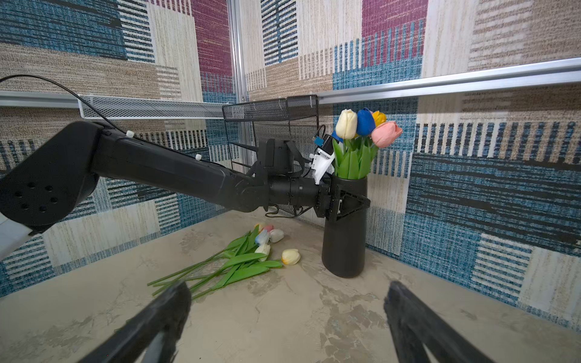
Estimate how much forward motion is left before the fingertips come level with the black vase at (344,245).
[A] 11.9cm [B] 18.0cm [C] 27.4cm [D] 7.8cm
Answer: [C]
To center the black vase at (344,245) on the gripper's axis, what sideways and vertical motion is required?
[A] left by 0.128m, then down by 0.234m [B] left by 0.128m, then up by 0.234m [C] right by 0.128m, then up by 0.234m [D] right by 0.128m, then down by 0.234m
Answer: [D]
